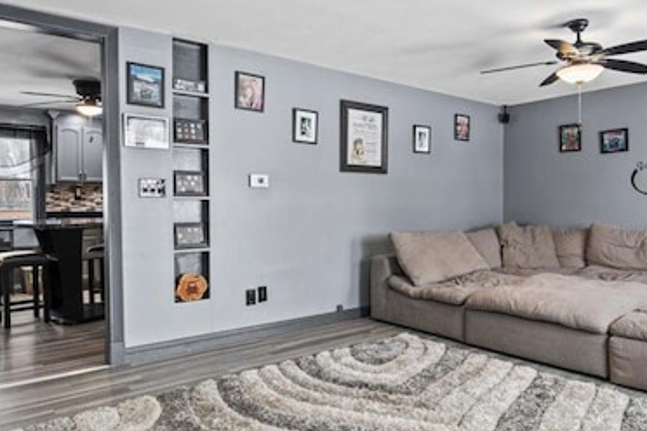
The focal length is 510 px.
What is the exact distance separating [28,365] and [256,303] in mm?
1569

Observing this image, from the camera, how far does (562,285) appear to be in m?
3.82

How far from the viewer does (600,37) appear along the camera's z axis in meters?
3.52

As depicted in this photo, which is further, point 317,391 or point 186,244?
point 186,244

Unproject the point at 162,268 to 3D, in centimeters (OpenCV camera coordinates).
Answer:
(-113, 38, 392)

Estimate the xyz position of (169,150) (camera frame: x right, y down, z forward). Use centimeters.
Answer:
(-109, -48, 392)

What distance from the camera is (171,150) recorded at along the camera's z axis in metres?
3.94

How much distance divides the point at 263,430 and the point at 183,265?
1786 mm

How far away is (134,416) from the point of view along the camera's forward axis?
2872 mm

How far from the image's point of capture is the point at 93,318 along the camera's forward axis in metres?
5.18

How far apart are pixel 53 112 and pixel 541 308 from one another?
6.86m

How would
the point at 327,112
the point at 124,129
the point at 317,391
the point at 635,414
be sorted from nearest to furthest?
the point at 635,414 → the point at 317,391 → the point at 124,129 → the point at 327,112

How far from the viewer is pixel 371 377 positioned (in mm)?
3254

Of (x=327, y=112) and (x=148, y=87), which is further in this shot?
(x=327, y=112)

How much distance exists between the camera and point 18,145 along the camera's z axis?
755cm

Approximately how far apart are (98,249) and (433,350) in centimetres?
330

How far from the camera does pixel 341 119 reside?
4.78m

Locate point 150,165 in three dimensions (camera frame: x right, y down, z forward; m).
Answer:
(-1.20, -0.36, 3.85)

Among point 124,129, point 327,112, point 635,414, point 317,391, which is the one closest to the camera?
point 635,414

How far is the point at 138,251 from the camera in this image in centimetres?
383

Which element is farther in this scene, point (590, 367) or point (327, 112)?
point (327, 112)

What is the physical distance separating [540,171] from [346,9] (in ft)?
12.0

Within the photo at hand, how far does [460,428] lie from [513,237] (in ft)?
10.9
